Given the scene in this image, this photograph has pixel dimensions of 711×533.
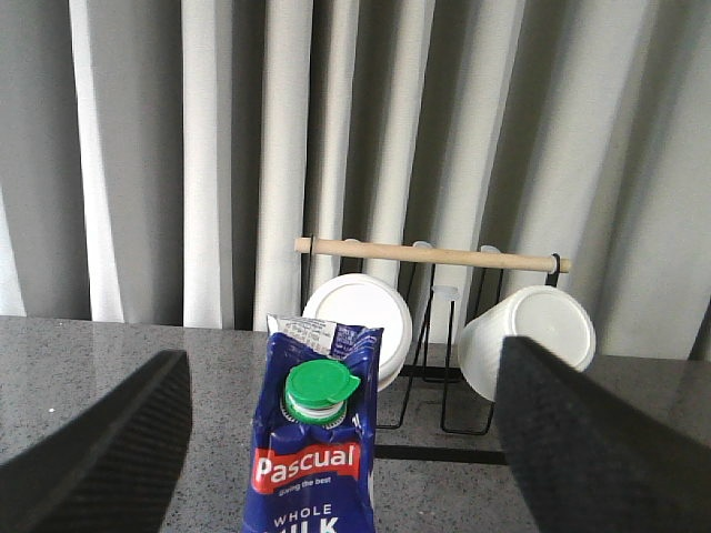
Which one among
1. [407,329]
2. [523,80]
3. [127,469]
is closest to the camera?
[127,469]

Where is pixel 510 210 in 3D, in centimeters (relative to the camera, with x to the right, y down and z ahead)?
(18.2, -3.7, 64.5)

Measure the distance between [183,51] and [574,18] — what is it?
38.9 cm

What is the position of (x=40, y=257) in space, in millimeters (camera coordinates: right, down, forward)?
(-362, 17, 630)

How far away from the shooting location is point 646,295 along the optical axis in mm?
676

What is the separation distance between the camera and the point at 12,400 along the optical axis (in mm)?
512

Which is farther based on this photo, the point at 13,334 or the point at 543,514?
the point at 13,334

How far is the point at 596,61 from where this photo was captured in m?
0.543

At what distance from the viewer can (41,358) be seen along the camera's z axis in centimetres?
57.5

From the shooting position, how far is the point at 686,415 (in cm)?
58.8

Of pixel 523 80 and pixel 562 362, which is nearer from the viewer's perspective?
pixel 562 362

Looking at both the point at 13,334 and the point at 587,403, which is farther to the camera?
the point at 13,334

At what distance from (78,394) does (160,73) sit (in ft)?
1.098

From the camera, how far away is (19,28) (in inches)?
21.54

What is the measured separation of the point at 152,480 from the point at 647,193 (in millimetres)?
676

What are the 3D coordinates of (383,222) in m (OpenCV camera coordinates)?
(0.031, -0.022, 0.605)

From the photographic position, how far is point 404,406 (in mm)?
537

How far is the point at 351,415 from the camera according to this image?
25.0cm

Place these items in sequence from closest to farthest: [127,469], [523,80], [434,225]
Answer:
[127,469]
[523,80]
[434,225]

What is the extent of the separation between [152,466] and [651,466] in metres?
0.073

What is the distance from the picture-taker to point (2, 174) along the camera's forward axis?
57.9 cm

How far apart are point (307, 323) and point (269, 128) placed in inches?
12.58

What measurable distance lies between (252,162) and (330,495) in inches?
16.91
